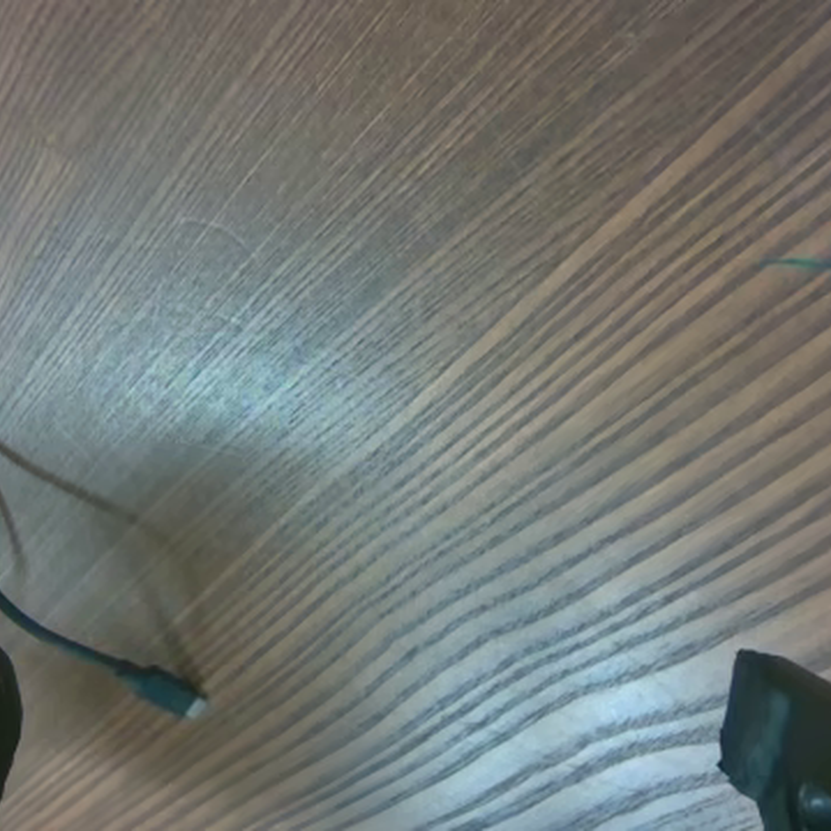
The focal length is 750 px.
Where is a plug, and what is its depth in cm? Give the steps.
Pixel: (155, 684)
Edge pixels: (123, 667), (204, 710)
Size in the image = √((204 − 123)² + (710 − 667)²) = 92 px
True size ≈ 3.8 cm
Distance from the camera = focal length × true size ÷ size in the image = 750 × 3.8 ÷ 92 = 31.0 cm
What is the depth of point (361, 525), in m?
0.234
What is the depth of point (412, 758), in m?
0.262
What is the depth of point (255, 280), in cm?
21.6
